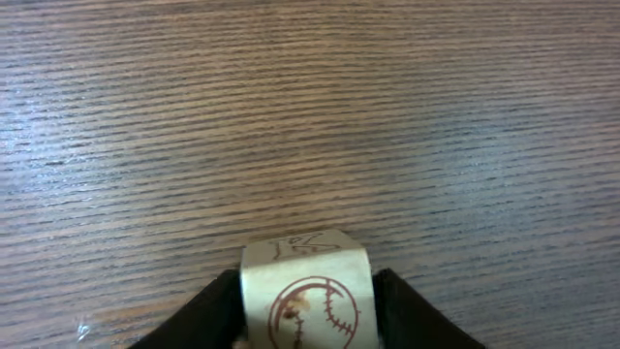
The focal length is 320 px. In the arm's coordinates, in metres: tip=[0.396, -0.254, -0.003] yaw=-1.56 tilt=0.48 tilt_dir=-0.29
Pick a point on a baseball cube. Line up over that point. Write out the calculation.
Baseball cube: at (306, 277)
Spot straight below the gripper: (307, 286)
Error right in the picture ≈ -0.003 m
Error up in the picture ≈ 0.009 m
Picture right, in the arm's axes = (cos(yaw), sin(yaw)) = (cos(-1.56), sin(-1.56)) = (0.011, -1.000)
Picture up, in the arm's axes = (-sin(yaw), cos(yaw)) = (1.000, 0.011)
Move = error right × picture right + error up × picture up = -0.003 × (0.011, -1.000) + 0.009 × (1.000, 0.011) = (0.009, 0.003) m
Target = tip + move = (0.396, -0.254) + (0.009, 0.003) = (0.405, -0.251) m
Distance to move = √(0.009² + 0.003²) = 0.009 m
Lined up already (within 0.02 m)? 0.009 < 0.02, so yes
